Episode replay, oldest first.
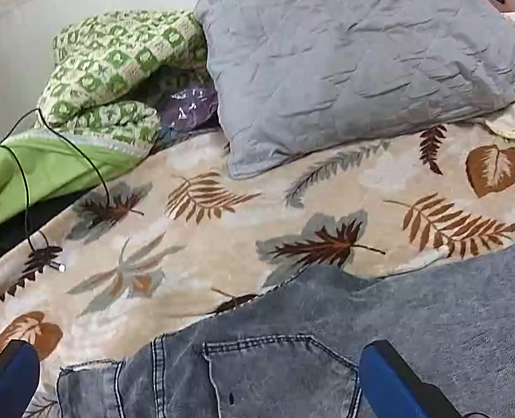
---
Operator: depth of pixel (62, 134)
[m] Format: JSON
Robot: {"result_m": 0.604}
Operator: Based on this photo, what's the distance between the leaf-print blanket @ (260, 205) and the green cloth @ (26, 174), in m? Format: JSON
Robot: {"result_m": 0.414}
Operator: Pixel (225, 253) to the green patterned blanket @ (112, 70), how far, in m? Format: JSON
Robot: {"result_m": 0.435}
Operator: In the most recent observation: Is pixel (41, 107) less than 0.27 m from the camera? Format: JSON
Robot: {"result": false}
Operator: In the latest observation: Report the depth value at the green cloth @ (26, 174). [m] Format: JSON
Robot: {"result_m": 0.579}
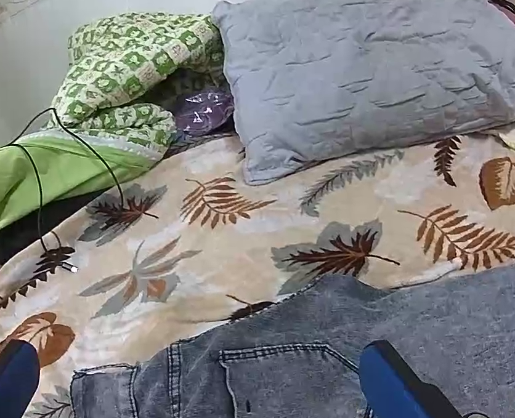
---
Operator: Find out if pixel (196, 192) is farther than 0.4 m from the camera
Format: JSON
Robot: {"result": true}
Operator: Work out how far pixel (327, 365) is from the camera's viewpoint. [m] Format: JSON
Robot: {"result_m": 0.305}
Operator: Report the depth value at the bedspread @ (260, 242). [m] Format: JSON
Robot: {"result_m": 0.510}
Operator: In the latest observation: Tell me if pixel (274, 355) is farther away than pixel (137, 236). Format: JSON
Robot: {"result": false}
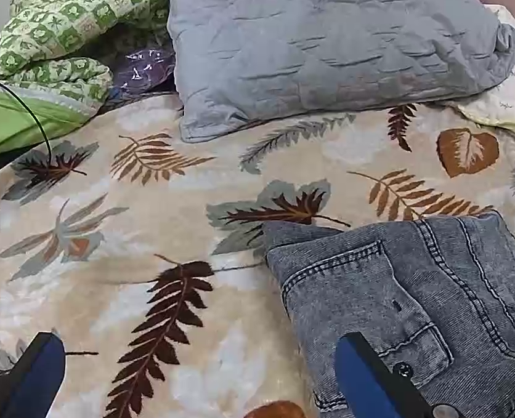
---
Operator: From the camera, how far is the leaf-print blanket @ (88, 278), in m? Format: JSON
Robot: {"result_m": 0.338}
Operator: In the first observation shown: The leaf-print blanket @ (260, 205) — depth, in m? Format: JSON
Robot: {"result_m": 0.561}
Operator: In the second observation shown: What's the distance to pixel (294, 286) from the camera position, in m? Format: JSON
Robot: {"result_m": 0.428}
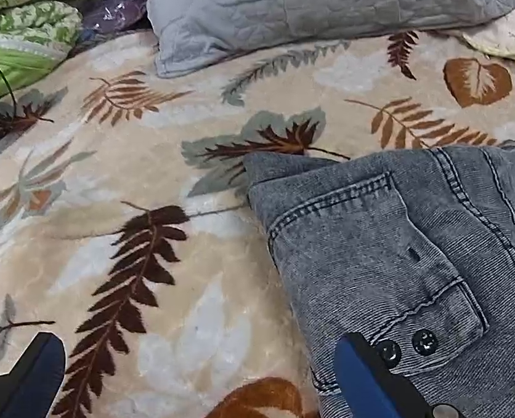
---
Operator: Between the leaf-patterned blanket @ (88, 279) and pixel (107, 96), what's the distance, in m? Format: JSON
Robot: {"result_m": 0.291}
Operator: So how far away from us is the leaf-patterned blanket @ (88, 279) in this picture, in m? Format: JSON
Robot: {"result_m": 0.261}
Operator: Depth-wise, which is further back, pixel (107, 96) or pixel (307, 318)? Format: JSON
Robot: {"result": "pixel (107, 96)"}
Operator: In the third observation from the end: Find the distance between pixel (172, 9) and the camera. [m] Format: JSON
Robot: {"result_m": 0.916}
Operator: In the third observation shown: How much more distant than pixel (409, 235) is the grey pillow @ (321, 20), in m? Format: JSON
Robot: {"result_m": 0.265}
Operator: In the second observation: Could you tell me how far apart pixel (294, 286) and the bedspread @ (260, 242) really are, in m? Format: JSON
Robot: {"result_m": 0.101}
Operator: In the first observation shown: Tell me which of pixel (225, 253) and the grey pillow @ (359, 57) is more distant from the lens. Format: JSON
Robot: {"result": "grey pillow @ (359, 57)"}
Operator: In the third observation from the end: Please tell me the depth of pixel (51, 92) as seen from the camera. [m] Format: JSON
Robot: {"result_m": 1.022}
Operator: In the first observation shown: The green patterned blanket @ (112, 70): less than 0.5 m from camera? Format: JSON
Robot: {"result": false}
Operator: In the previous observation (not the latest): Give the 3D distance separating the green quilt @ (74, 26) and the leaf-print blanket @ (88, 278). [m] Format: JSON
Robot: {"result_m": 0.485}
